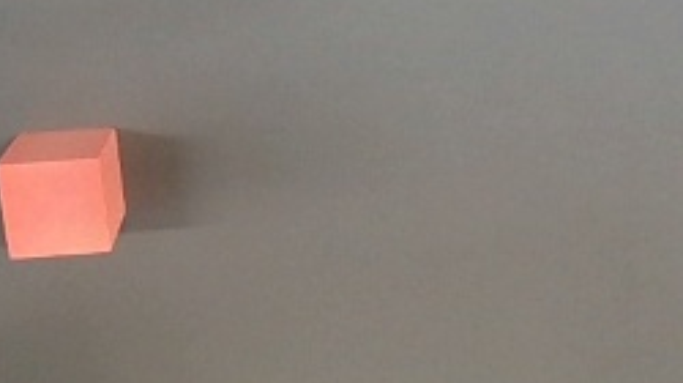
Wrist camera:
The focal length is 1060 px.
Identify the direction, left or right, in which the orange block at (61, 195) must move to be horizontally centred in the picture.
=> right
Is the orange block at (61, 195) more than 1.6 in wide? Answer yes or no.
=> Yes.
